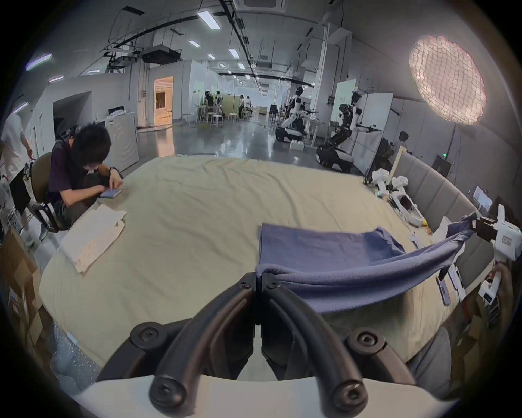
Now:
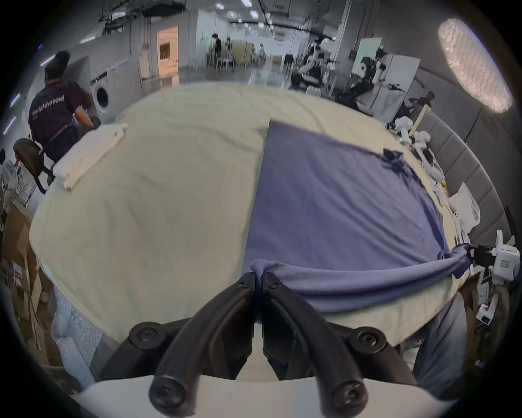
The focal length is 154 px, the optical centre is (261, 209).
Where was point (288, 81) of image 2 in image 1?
[273, 135]
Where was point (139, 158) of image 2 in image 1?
[142, 260]
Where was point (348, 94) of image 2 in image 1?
[329, 144]
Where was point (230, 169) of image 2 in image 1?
[216, 282]
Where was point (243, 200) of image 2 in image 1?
hidden
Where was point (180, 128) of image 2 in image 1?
[173, 230]
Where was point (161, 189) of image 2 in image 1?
[166, 297]
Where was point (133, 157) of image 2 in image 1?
[137, 258]
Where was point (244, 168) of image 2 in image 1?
[226, 280]
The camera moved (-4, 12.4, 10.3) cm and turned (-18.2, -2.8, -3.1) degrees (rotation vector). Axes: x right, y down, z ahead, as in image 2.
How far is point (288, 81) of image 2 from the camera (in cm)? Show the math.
Match in image 1: (273, 135)
Lens distortion: too large to triangulate
Depth by eye ~ 321.1 cm
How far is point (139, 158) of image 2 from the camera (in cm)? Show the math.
Match in image 1: (142, 260)
Lens distortion: too large to triangulate
Depth by eye ~ 25.7 cm
